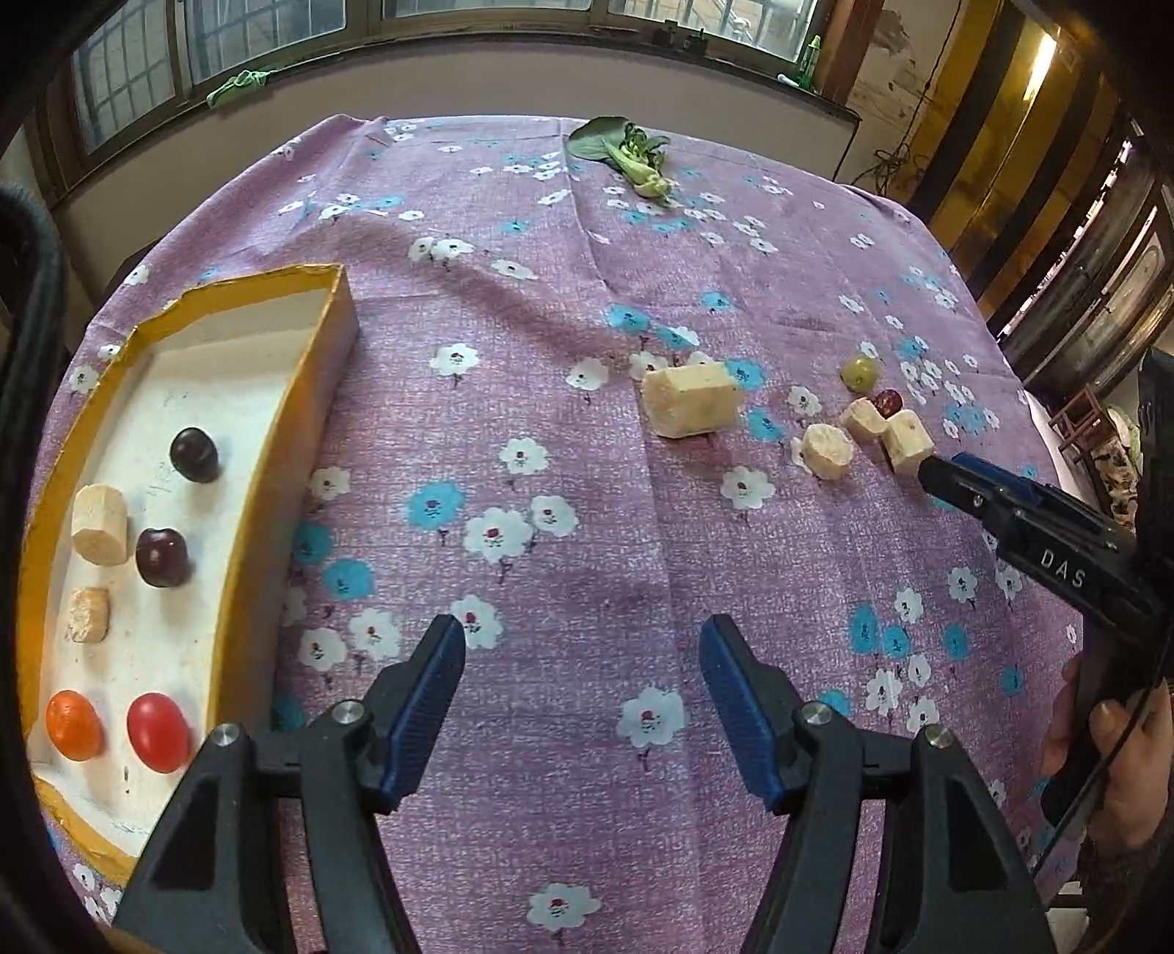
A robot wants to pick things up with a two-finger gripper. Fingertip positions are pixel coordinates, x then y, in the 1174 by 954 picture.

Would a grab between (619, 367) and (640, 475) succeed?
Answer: No

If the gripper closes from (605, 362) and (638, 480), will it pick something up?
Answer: No

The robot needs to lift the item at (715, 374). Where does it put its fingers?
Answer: [[610, 416], [748, 401]]

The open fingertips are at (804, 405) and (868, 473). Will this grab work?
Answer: No

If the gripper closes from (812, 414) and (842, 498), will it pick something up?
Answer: Yes

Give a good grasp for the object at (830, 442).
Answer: [[789, 418], [856, 489]]

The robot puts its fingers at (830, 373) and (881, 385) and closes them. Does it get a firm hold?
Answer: Yes

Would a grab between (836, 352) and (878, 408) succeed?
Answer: No

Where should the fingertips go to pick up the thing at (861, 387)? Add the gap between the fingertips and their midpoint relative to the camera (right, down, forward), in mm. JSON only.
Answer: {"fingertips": [[818, 371], [890, 386]], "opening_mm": 69, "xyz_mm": [181, -83, 247]}

